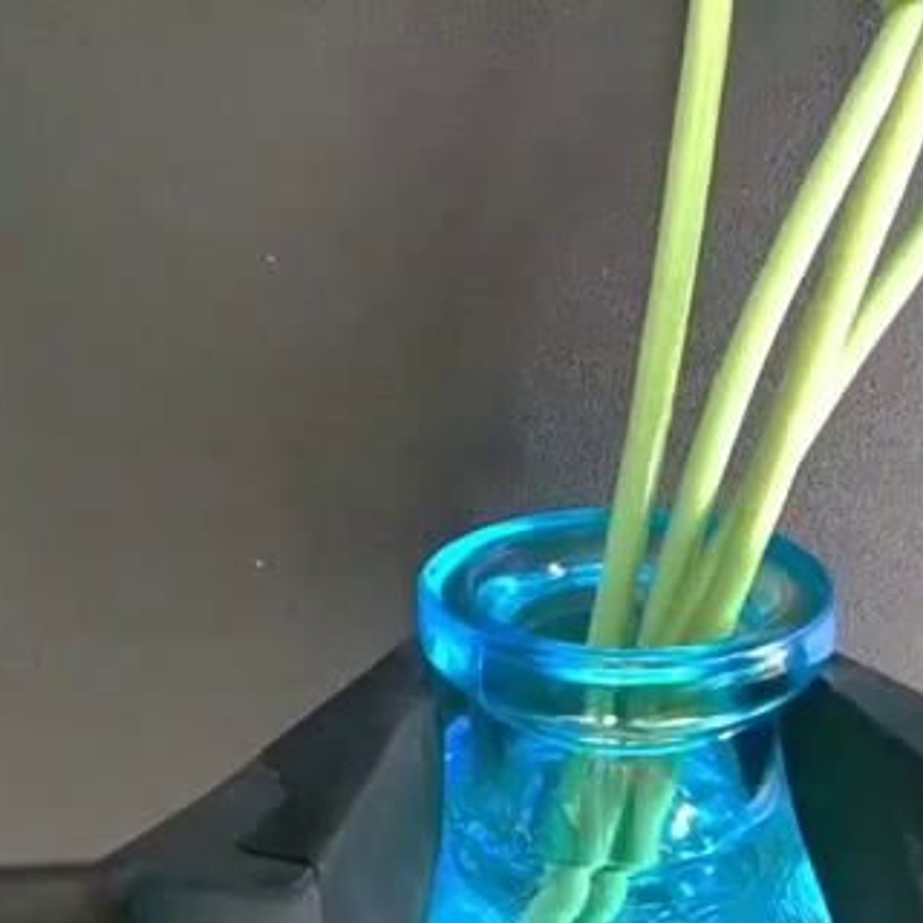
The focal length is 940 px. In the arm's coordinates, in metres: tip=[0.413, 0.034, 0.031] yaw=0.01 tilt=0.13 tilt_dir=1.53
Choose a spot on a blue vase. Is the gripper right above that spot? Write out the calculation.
Blue vase: pixel (627, 921)
Where the gripper would land: (640, 683)
Error right in the picture ≈ -0.003 m
Error up in the picture ≈ -0.017 m
Picture right, in the arm's axes = (cos(yaw), sin(yaw)) = (cos(0.01), sin(0.01)) = (1.000, 0.010)
Picture up, in the arm's axes = (-sin(yaw), cos(yaw)) = (-0.010, 1.000)
Move = error right * picture right + error up * picture up = -0.003 * (1.000, 0.010) + (-0.017) * (-0.010, 1.000) = (-0.003, -0.017) m
Goal = tip + move = (0.413, 0.034) + (-0.003, -0.017) = (0.410, 0.017) m
Length of the move = sqrt((-0.003)^2 + (-0.017)^2) = 0.017 m
Lined up (within 0.02 m)? 0.017 < 0.02, so yes
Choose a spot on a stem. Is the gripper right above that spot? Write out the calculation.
Stem: pixel (806, 243)
Where the gripper would land: (640, 683)
Error right in the picture ≈ 0.022 m
Error up in the picture ≈ 0.051 m
Picture right, in the arm's axes = (cos(yaw), sin(yaw)) = (cos(0.01), sin(0.01)) = (1.000, 0.010)
Picture up, in the arm's axes = (-sin(yaw), cos(yaw)) = (-0.010, 1.000)
Move = error right * picture right + error up * picture up = 0.022 * (1.000, 0.010) + 0.051 * (-0.010, 1.000) = (0.021, 0.051) m
Goal = tip + move = (0.413, 0.034) + (0.021, 0.051) = (0.434, 0.085) m
Length of the move = sqrt(0.021^2 + 0.051^2) = 0.055 m
Lined up (within 0.02 m)? 0.055 >= 0.02, so no
